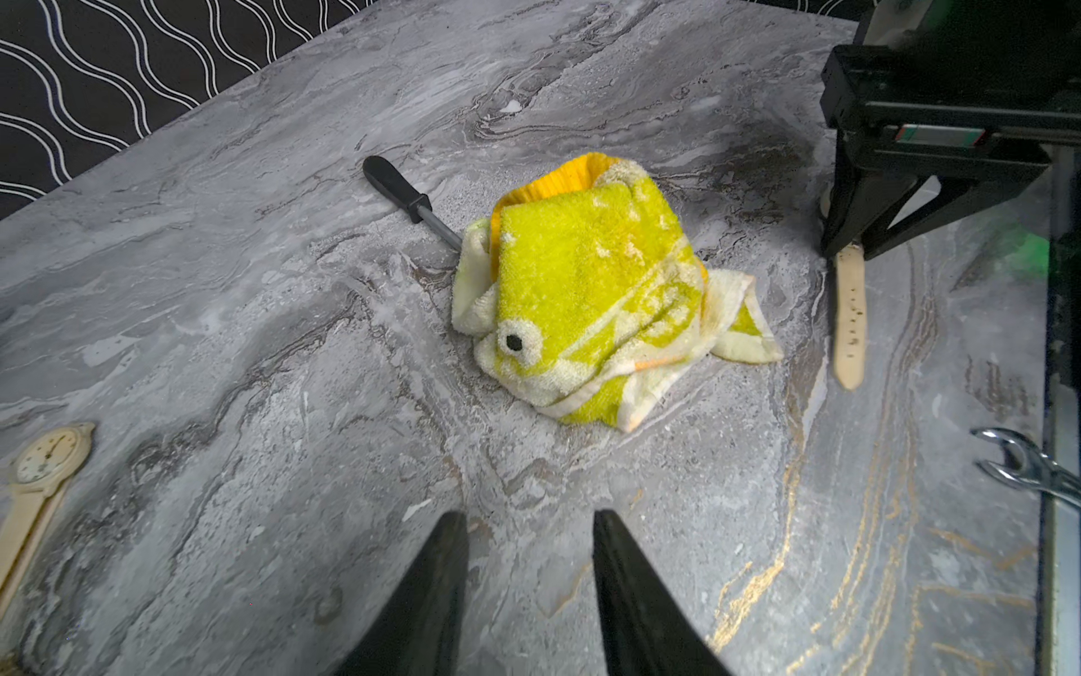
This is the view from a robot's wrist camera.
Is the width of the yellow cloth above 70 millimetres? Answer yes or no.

yes

